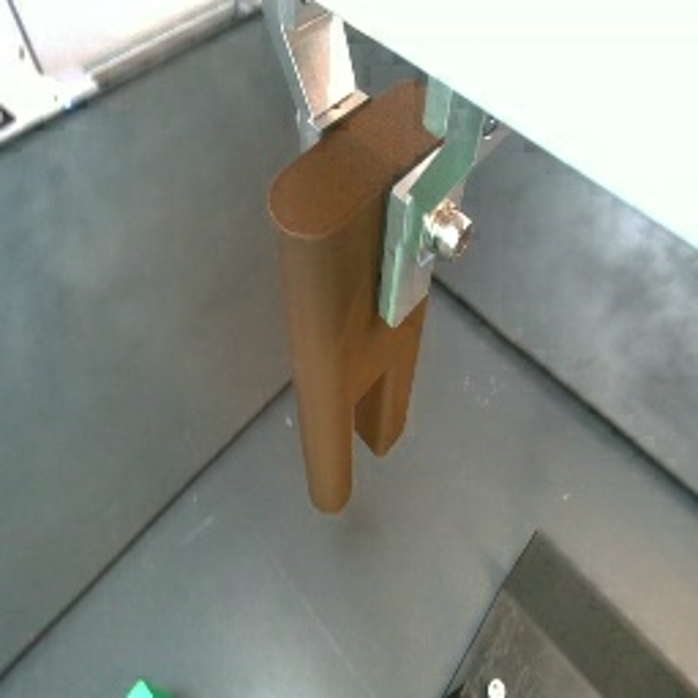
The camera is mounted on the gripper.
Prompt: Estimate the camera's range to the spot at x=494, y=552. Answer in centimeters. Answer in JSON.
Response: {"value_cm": 31.5}

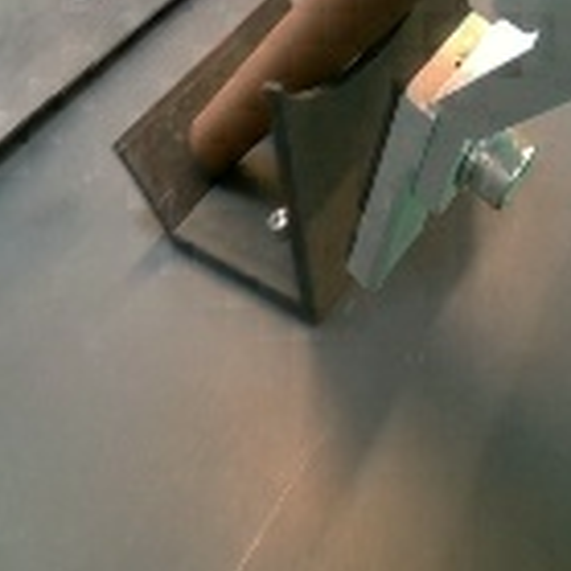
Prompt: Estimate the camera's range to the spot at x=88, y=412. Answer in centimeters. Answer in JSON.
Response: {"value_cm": 23.7}

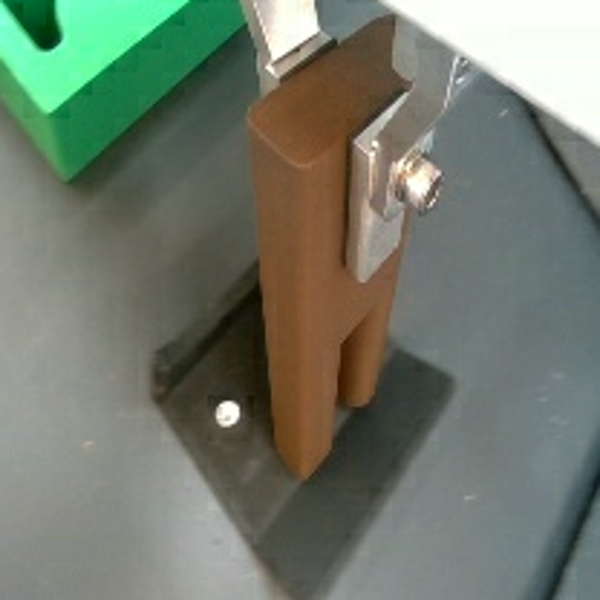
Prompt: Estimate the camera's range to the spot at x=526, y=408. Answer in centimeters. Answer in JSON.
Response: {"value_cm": 30.0}

